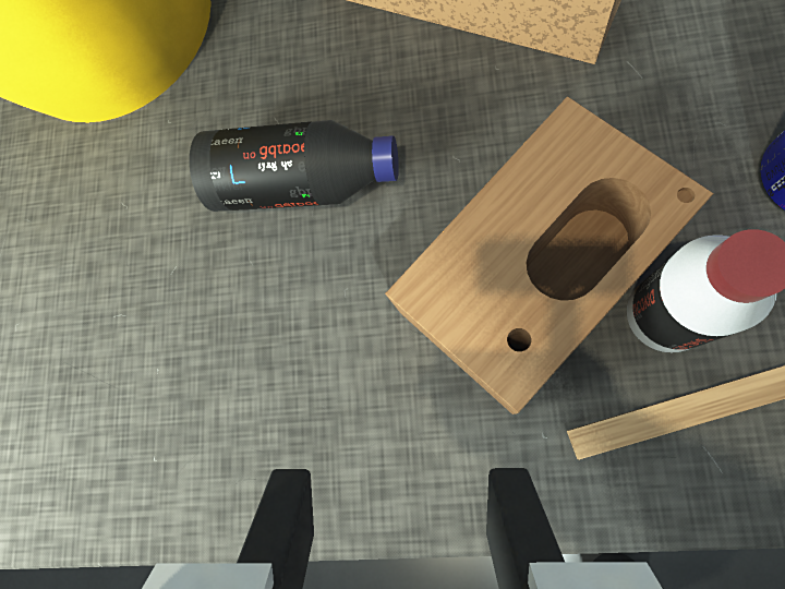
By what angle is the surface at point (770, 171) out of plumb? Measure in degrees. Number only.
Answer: 0
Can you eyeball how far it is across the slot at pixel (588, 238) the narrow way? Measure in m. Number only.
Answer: 0.041
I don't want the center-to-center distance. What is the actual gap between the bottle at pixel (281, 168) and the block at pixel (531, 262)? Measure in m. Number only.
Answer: 0.060
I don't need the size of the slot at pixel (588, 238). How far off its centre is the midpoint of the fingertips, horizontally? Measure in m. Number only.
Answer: 0.142
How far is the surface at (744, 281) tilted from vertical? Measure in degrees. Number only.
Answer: 90
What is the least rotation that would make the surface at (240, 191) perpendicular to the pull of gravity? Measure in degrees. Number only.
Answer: 59
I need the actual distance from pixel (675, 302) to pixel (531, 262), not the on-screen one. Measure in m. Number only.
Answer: 0.100
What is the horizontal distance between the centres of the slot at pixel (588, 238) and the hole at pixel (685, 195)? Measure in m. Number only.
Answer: 0.057
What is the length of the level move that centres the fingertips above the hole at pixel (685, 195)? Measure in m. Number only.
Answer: 0.192
